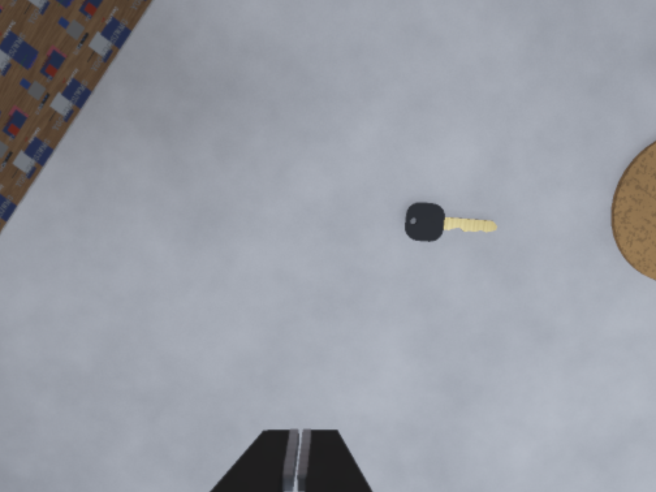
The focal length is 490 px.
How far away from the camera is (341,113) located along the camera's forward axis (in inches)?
11.54

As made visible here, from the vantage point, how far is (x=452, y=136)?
11.62 inches

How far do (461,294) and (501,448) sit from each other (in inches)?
4.39

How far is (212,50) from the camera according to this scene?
11.33 inches

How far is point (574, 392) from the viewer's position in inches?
12.59

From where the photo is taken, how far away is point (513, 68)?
0.29 metres

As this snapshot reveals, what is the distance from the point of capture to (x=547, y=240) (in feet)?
1.00

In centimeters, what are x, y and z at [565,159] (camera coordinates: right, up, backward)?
(14.4, 5.2, -29.7)

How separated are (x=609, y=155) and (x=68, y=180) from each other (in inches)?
12.82

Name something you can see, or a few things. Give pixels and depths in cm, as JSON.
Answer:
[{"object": "key", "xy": [437, 223], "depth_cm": 30.0}]

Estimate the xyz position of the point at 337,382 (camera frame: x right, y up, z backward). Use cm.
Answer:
(0.7, -8.9, -31.8)

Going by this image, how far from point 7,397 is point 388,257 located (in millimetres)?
262

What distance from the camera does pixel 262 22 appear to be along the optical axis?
0.29 meters

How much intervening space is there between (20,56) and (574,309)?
4.375 feet

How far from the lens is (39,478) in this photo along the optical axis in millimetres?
328
